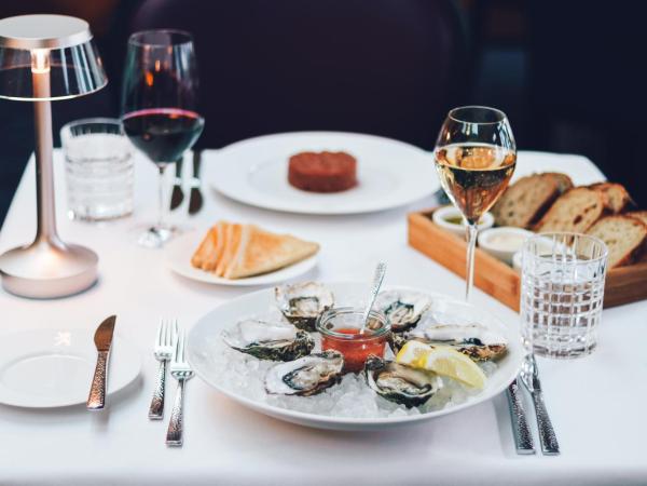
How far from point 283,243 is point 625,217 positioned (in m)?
0.53

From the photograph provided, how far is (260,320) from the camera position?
121cm

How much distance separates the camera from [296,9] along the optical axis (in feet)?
8.30

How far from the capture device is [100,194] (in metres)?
1.70

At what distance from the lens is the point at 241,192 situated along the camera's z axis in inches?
69.8

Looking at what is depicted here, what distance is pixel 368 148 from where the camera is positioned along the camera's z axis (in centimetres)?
206

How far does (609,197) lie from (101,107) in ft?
12.2

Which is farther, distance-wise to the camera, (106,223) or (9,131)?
(9,131)

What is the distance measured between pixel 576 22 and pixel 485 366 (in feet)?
9.73

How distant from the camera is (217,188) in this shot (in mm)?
1793

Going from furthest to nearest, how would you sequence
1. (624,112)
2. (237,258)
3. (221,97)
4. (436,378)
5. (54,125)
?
(54,125) → (624,112) → (221,97) → (237,258) → (436,378)

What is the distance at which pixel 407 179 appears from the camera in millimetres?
1876

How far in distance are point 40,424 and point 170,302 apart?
36cm

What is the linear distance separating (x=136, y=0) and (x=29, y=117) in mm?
2681

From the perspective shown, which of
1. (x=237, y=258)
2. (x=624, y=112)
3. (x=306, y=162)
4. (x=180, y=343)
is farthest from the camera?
(x=624, y=112)

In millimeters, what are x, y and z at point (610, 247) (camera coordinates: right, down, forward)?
(436, 7, 1464)

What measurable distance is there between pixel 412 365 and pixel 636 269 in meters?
0.51

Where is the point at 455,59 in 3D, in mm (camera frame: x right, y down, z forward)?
(343, -475, 2508)

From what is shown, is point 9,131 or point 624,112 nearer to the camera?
point 624,112

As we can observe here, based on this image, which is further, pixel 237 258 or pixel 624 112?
pixel 624 112

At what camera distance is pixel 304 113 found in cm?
264

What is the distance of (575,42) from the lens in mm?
3805

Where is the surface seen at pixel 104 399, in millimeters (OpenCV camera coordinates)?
(-243, 172, 1067)
